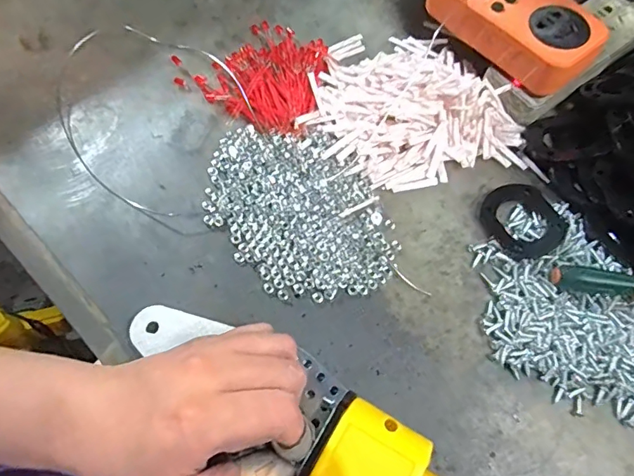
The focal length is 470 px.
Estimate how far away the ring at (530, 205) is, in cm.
33.4
